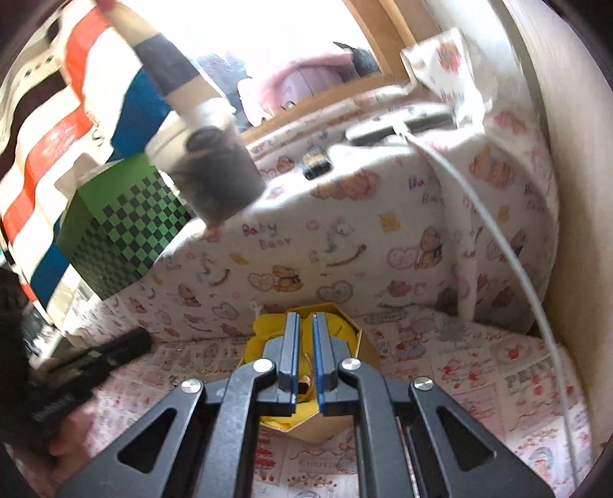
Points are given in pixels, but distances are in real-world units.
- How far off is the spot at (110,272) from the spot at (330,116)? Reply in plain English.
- A string stretched from the spot at (330,116) to the spot at (110,272) would measure 0.326 m.
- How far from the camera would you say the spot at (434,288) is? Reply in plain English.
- From where the picture was taken, the spot at (434,288) is about 0.200 m away.
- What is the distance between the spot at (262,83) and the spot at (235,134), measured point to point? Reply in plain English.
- Taking depth into account, the spot at (262,83) and the spot at (235,134) are 0.160 m apart.
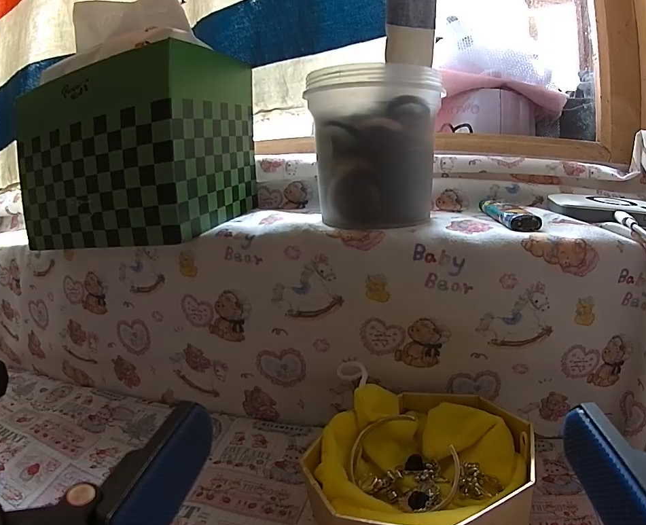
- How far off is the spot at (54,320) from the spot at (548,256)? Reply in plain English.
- A string stretched from the spot at (548,256) to the spot at (54,320) would measure 0.410 m.
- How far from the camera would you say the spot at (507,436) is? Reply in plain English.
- From where the picture was taken, the spot at (507,436) is about 0.199 m away.
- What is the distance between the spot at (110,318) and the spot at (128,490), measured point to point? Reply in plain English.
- Taking depth into account, the spot at (110,318) and the spot at (128,490) are 0.284 m apart.
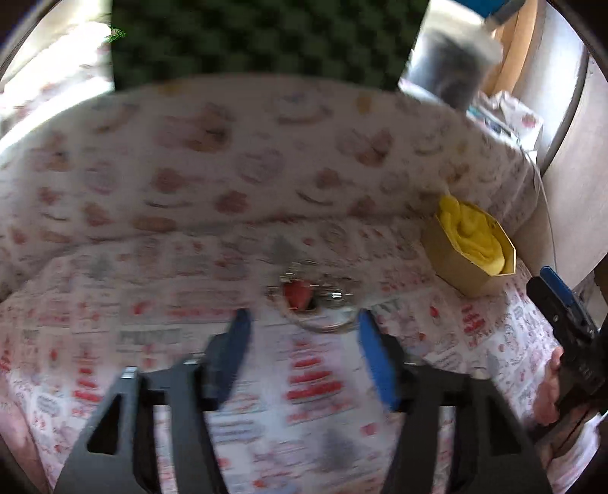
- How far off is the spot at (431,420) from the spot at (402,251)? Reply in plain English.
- A string stretched from the spot at (402,251) to the spot at (431,420) would measure 0.199 m.
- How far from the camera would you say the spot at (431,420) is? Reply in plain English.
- From where the picture was taken, the spot at (431,420) is about 0.047 m away.
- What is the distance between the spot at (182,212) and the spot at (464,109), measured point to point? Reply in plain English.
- Taking depth into account, the spot at (182,212) and the spot at (464,109) are 0.297 m apart.
